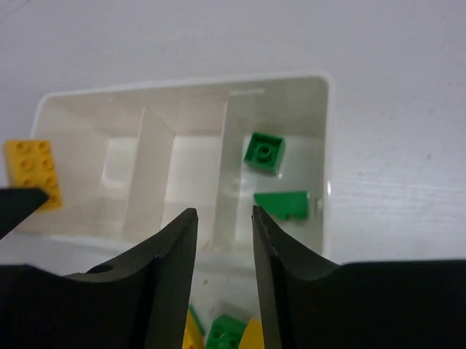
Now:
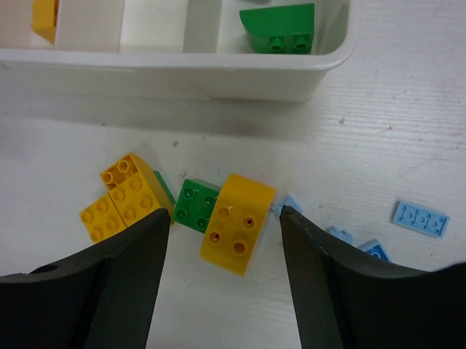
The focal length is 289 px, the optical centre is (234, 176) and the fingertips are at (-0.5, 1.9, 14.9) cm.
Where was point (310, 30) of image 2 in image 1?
[305, 210]
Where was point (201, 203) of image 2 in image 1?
[226, 343]
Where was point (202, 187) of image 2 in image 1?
[228, 330]
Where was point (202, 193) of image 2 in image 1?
[228, 335]
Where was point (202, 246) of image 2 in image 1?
out of view
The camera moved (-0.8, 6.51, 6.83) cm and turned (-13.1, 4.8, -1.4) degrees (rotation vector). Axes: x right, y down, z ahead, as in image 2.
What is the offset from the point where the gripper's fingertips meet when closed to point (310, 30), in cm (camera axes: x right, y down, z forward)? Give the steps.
In image 1: (305, 210)
Lens distortion: small
With the camera's turn undone = (305, 210) rotated by (13.1, -4.8, 1.4) degrees = (280, 145)
Disparity in y = 145 - 30 = 115 px
Pixels from centre = 145 - 176 = -31 px
Depth = (focal length × move down - pixels from centre × move ahead) / disparity = (289 × 6.51 - (-31) × 6.83) / 115 = (1881.39 - (-211.73)) / 115 = 2093.12 / 115 = 18.2 cm
Right of the camera ≈ 4.9 cm
Down from the camera ≈ -9.3 cm
Offset = (right, down, depth) - fingertips = (4.9, -9.3, 18.2) - (-0.5, 1.9, 14.9) = (5.4, -11.2, 3.3) cm
If I closed now, would that point be between the fingertips? no
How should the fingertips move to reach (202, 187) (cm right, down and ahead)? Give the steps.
In image 1: (228, 330)
Lens distortion: small
With the camera's turn undone = (228, 330) rotated by (13.1, -4.8, 1.4) degrees = (202, 253)
Disparity in y = 253 - 187 = 66 px
Pixels from centre = 253 - 176 = 77 px
Depth = (focal length × move down - pixels from centre × move ahead) / disparity = (289 × 6.51 - 77 × 6.83) / 66 = (1881.39 - 525.91) / 66 = 1355.48 / 66 = 20.5 cm
Right of the camera = (x - centre x) × depth / focal length = (202 - 234) × 20.5 / 289 = -2.3 cm
Down from the camera = (y - centre y) × depth / focal length = (187 - 176) × 20.5 / 289 = 0.8 cm
Offset = (right, down, depth) - fingertips = (-2.3, 0.8, 20.5) - (-0.5, 1.9, 14.9) = (-1.8, -1.1, 5.6) cm
If I closed now, would that point be between the fingertips? no
